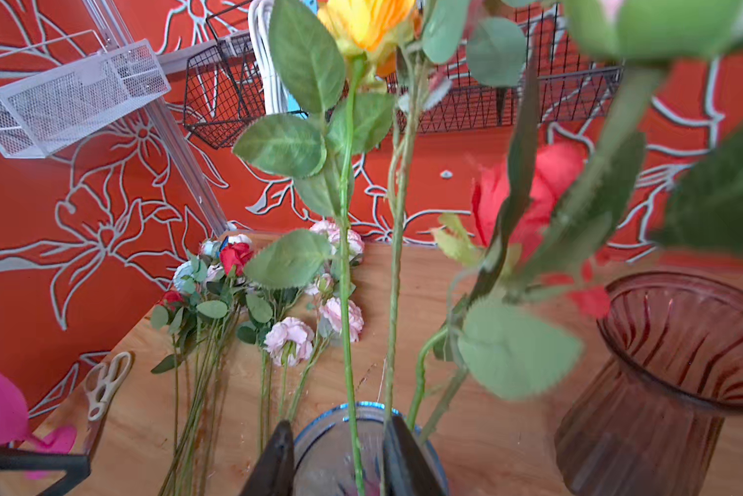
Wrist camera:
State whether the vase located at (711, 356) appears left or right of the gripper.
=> right
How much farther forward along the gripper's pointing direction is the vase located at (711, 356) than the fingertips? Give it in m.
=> ~0.113 metres
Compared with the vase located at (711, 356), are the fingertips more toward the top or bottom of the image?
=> bottom
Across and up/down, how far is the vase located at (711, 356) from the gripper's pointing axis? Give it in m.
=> 0.255 metres right and 0.077 metres down
